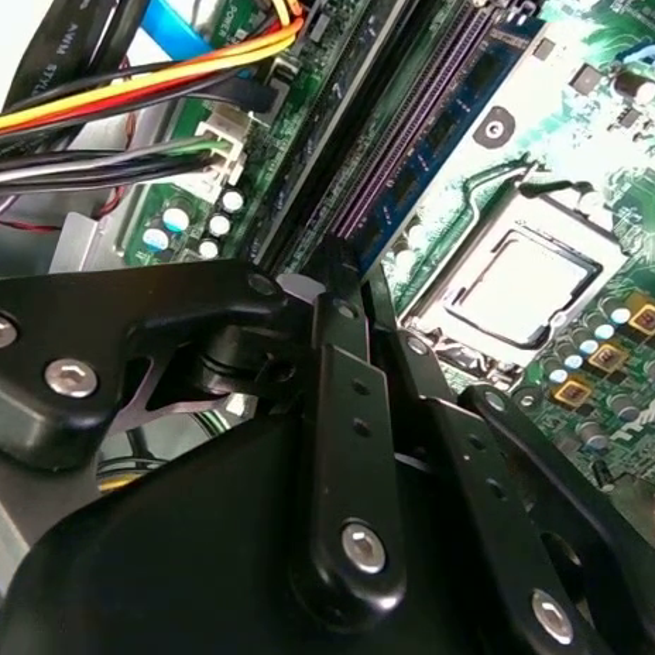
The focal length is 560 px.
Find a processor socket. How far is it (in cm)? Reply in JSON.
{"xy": [525, 273], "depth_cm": 17.6}
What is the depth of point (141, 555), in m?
0.06
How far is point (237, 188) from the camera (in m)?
0.16
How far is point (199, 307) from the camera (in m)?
0.10
